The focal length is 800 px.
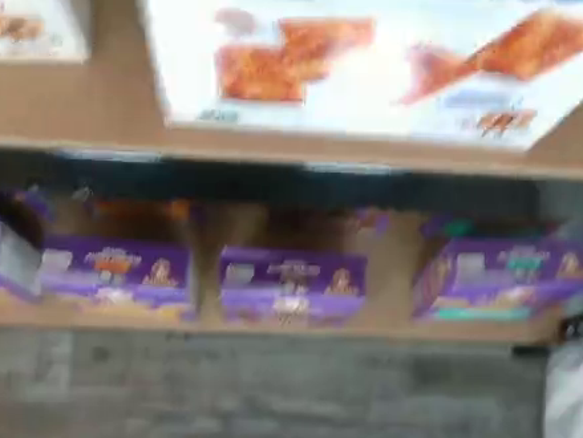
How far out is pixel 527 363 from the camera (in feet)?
3.357

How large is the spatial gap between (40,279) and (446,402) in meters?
0.533

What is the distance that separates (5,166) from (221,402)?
0.703 meters

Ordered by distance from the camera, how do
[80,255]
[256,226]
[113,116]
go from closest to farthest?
[113,116] → [80,255] → [256,226]

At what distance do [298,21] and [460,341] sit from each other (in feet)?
2.791

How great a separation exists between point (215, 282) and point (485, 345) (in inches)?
14.15

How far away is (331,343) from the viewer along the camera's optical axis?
1016mm

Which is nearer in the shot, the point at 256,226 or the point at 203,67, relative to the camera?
the point at 203,67

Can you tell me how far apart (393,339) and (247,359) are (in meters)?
0.189

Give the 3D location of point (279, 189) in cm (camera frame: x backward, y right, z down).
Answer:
(-34.8, -0.5, -1.3)

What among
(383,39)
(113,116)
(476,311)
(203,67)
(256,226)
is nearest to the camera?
(383,39)

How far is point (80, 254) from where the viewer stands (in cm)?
75.0

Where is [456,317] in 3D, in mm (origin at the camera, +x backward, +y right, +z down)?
(-937, 194, 116)

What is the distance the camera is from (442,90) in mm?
263

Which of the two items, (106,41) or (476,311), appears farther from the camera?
(476,311)

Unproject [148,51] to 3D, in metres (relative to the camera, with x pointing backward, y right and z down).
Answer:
(-0.317, -0.056, -0.065)

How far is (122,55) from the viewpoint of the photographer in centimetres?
31.6

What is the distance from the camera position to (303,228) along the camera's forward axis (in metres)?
0.963

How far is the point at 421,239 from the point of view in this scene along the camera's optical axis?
98.6 centimetres

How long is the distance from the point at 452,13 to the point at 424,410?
847 mm

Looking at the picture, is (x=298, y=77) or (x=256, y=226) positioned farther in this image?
(x=256, y=226)

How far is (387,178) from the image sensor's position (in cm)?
33.2

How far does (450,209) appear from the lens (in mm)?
365
